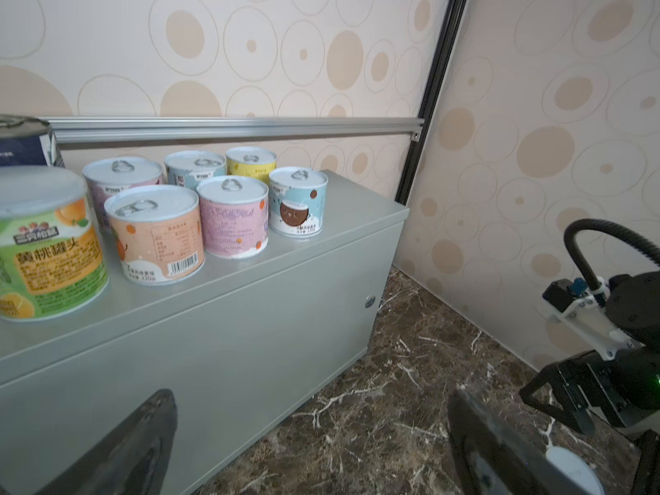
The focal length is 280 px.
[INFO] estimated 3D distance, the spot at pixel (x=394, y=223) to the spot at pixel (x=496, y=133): 18.5 inches.
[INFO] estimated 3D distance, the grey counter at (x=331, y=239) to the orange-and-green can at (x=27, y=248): 11.1 inches.
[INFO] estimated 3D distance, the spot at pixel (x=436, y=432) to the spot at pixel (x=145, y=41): 31.3 inches.
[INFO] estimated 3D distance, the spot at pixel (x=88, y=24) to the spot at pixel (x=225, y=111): 8.3 inches.
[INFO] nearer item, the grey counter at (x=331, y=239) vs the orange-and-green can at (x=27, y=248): The orange-and-green can.
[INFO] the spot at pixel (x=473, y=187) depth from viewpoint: 31.6 inches.
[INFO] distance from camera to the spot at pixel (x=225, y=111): 20.3 inches.
